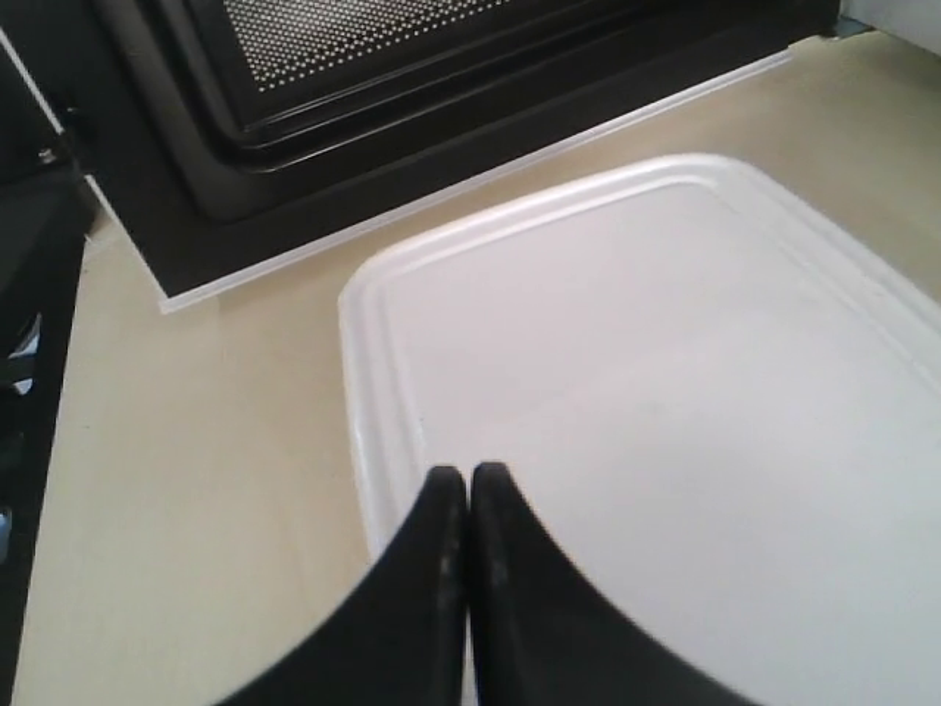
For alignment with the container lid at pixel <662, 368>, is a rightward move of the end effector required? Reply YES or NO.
YES

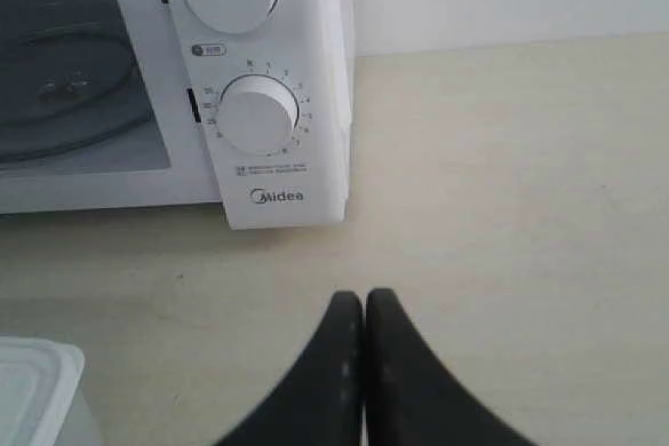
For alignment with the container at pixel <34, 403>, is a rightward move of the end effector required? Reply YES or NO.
NO

